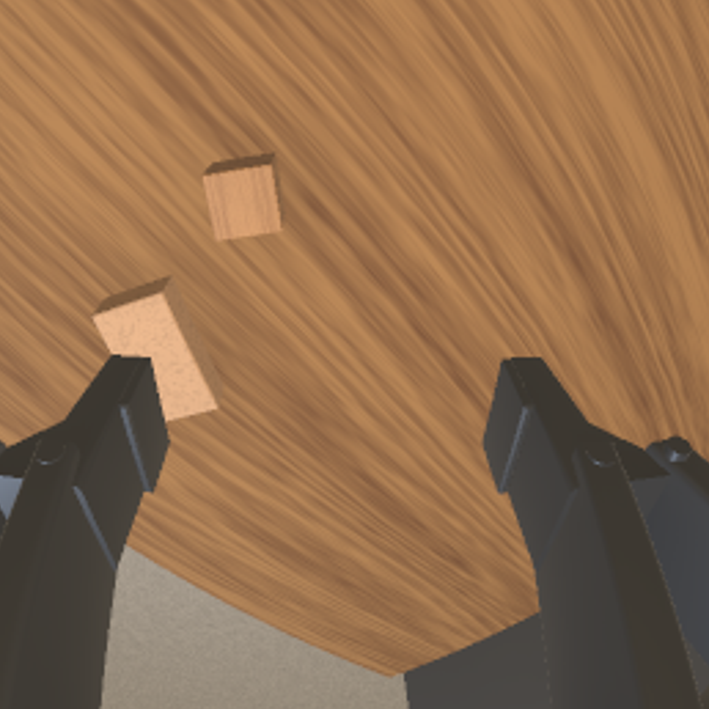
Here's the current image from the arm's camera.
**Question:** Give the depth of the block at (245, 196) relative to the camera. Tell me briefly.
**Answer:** The distance from the camera to the block at (245, 196) is 0.200 meters.

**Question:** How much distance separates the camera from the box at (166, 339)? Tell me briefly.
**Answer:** Looking through the camera, the box at (166, 339) is about 0.239 meters away.

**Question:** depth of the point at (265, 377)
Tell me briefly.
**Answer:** The point at (265, 377) sits 0.281 meters from the camera.

